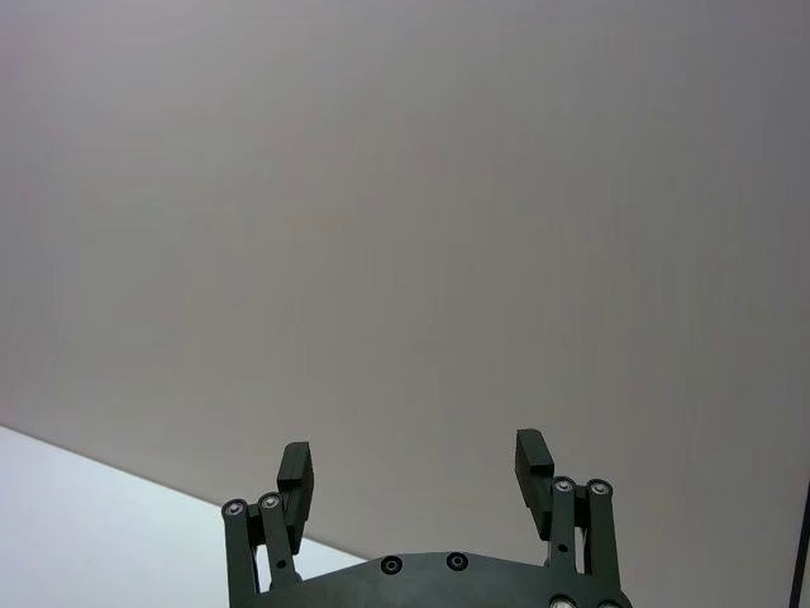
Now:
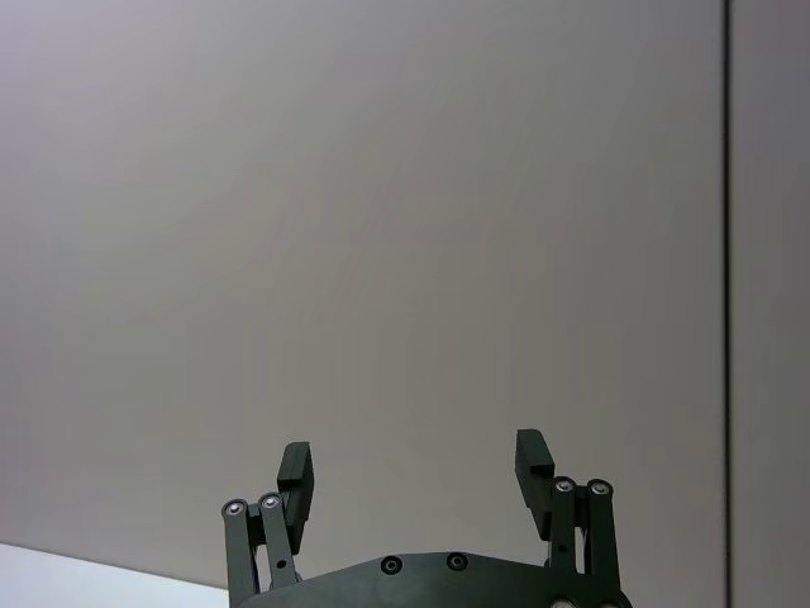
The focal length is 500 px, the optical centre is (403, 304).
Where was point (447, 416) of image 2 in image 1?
[465, 288]
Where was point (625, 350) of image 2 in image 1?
[676, 220]
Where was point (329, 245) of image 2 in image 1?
[363, 90]
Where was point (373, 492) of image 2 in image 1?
[375, 370]
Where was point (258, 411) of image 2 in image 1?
[266, 276]
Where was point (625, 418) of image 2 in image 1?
[663, 299]
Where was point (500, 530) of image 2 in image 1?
[504, 418]
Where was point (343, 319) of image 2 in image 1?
[367, 176]
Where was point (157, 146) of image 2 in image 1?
out of view
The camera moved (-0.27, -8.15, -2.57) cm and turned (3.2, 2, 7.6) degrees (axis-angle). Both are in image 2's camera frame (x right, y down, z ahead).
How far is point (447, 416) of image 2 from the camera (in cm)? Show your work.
Match in image 1: (465, 288)
Lens distortion: small
With the camera's turn undone = (465, 288) rotated by (-3.2, -2, -7.6) degrees = (447, 309)
Disparity in y = 309 − 416 = -107 px
Pixels from centre = 309 − 304 = 5 px
Depth = (focal length × move down − pixels from centre × move ahead) ÷ disparity = (500 × (-8.15) − 5 × (-2.57)) ÷ (-107) = (-4075 − (-12.85)) ÷ (-107) = -4062.15 ÷ (-107) = 38.0 cm
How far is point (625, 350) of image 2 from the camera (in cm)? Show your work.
Match in image 1: (676, 220)
Lens distortion: small
With the camera's turn undone = (676, 220) rotated by (-3.2, -2, -7.6) degrees = (640, 216)
Disparity in y = 216 − 350 = -134 px
Pixels from centre = 216 − 304 = -88 px
Depth = (focal length × move down − pixels from centre × move ahead) ÷ disparity = (500 × (-8.15) − (-88) × (-2.57)) ÷ (-134) = (-4075 − 226.16) ÷ (-134) = -4301.16 ÷ (-134) = 32.1 cm
